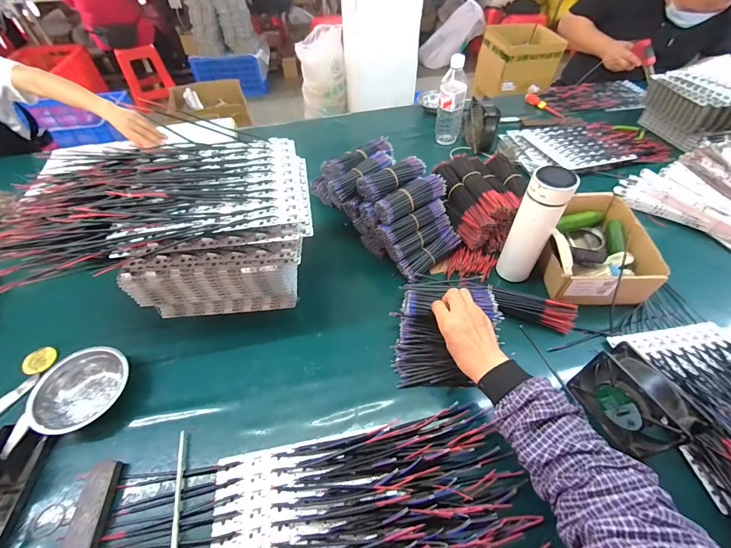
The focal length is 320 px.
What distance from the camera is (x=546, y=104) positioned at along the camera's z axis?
1.062 meters

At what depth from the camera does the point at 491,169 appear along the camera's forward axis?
71.2 cm

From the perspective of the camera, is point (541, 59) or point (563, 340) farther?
point (541, 59)

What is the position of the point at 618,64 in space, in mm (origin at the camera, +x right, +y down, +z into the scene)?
(888, -735, 1138)

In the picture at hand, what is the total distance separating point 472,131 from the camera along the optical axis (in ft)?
2.933

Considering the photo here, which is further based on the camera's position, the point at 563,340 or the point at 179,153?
the point at 563,340

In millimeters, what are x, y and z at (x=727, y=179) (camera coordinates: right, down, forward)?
(782, -204, 699)

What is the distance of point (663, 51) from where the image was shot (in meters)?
1.116

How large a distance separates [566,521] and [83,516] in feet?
1.798

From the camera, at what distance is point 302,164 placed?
21.76 inches

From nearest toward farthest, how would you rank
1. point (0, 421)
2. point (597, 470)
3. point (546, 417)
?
point (597, 470)
point (546, 417)
point (0, 421)

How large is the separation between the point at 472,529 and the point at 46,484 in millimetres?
546

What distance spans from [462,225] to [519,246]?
4.48 inches

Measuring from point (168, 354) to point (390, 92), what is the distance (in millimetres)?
1823

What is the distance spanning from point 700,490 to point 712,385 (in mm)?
159

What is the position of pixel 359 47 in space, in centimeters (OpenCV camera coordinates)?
(-3.2, -125.9, 179.7)

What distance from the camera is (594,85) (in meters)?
1.156

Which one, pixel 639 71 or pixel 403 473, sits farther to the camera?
pixel 639 71

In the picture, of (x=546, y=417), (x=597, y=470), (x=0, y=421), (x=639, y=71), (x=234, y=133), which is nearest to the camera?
(x=597, y=470)

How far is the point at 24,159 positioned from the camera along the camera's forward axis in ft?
3.047

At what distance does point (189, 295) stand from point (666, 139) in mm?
1307

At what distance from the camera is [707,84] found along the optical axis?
825 millimetres

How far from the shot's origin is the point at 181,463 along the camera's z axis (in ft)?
1.445
